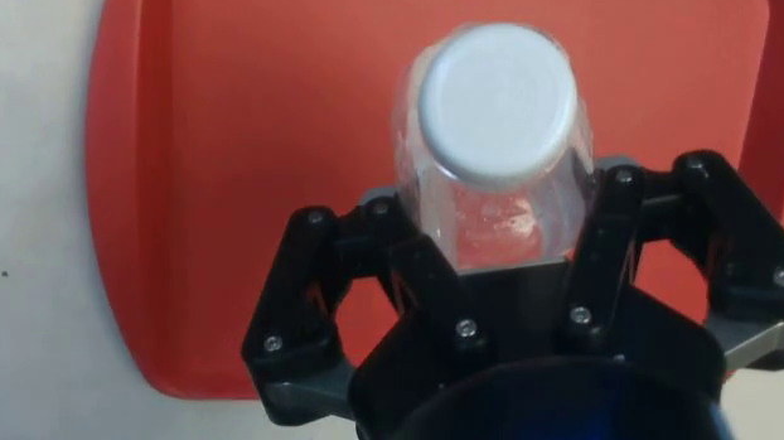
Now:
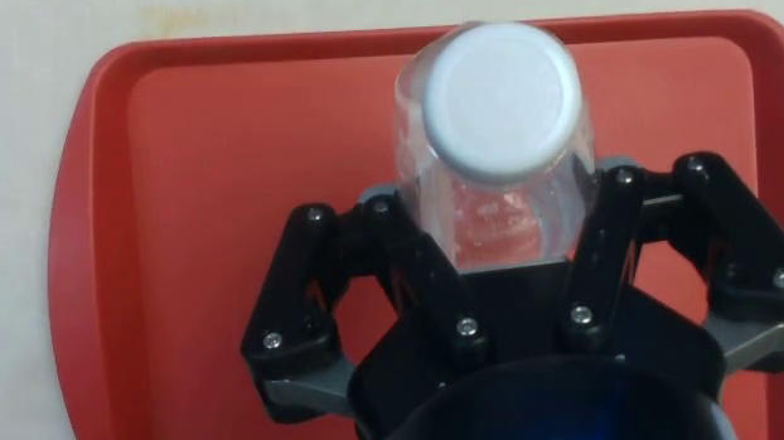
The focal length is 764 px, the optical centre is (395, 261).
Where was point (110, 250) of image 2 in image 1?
[152, 94]
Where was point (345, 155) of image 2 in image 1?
[390, 33]
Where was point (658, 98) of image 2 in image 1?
[685, 27]
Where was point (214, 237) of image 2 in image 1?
[251, 95]
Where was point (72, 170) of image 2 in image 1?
[122, 6]
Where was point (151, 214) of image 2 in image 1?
[190, 62]
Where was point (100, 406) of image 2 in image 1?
[130, 246]
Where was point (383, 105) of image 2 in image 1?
out of view
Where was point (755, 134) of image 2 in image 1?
[758, 76]
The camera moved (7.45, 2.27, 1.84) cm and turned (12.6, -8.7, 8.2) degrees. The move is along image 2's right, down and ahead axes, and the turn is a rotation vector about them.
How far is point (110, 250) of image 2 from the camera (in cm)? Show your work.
Same point in image 1: (152, 94)
Lens distortion: small
Corrected for the turn = (152, 94) rotated by (-12.6, 8.7, -8.2) degrees = (270, 293)
Shift in x = 270 - 110 = 160 px
Pixels from centre = 270 - 395 = -125 px
Depth = (focal length · move right - pixels from centre · move ahead) / shift = (764 · 7.45 - (-125) · 1.84) / 160 = (5691.8 - (-230)) / 160 = 5921.8 / 160 = 37.0 cm
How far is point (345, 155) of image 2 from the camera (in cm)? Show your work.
Same point in image 1: (390, 33)
Lens distortion: small
Corrected for the turn = (390, 33) rotated by (-12.6, 8.7, -8.2) degrees = (485, 201)
Shift in x = 485 - 345 = 140 px
Pixels from centre = 485 - 395 = 90 px
Depth = (focal length · move right - pixels from centre · move ahead) / shift = (764 · 7.45 - 90 · 1.84) / 140 = (5691.8 - 165.6) / 140 = 5526.2 / 140 = 39.5 cm
